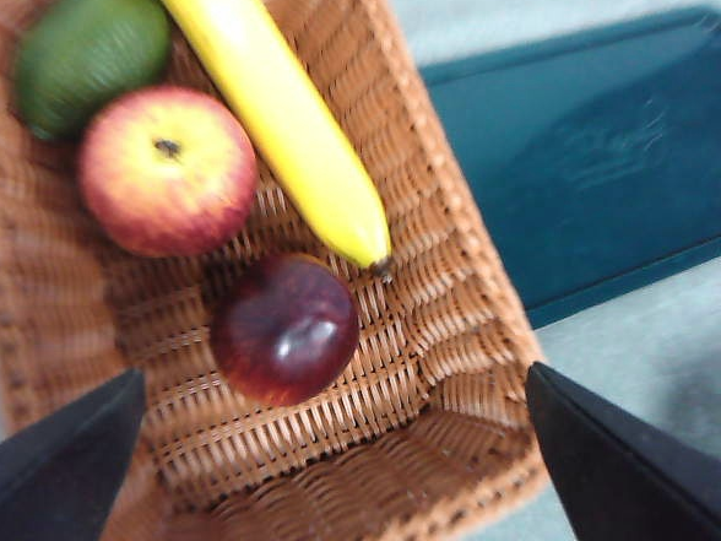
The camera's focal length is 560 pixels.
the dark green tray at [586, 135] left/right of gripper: right
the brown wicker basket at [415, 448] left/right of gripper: right
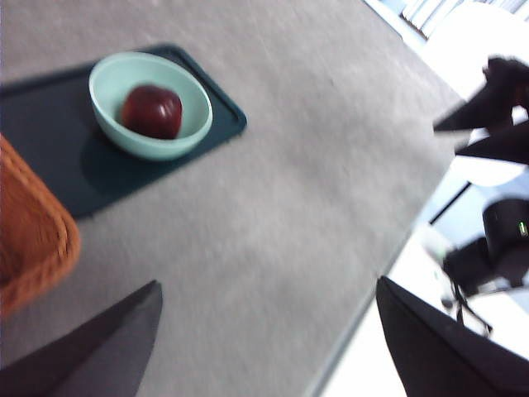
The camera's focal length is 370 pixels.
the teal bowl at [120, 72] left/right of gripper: left
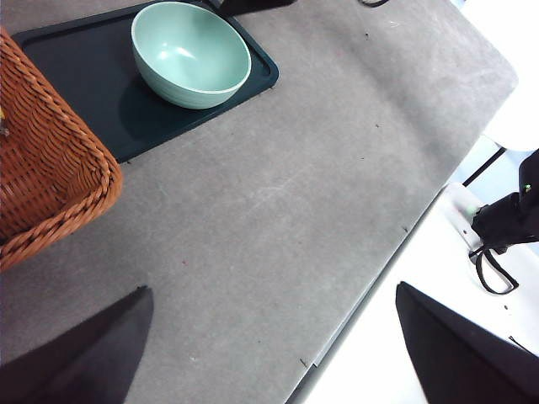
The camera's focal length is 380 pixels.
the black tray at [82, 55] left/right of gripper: left
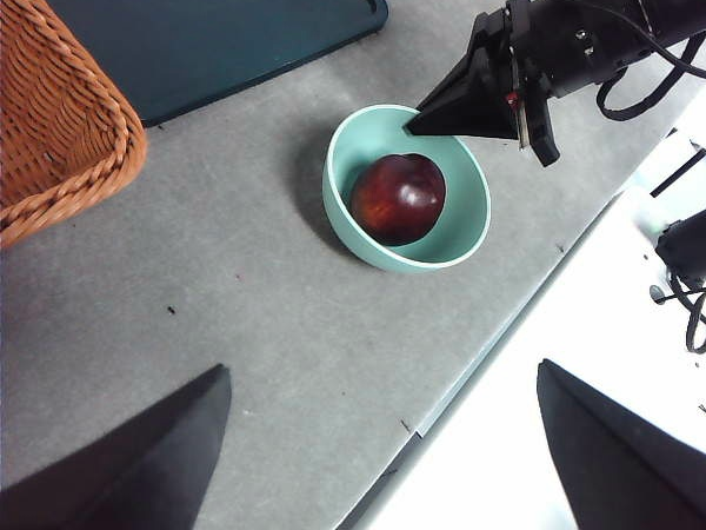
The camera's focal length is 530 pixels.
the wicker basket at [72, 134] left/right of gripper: left
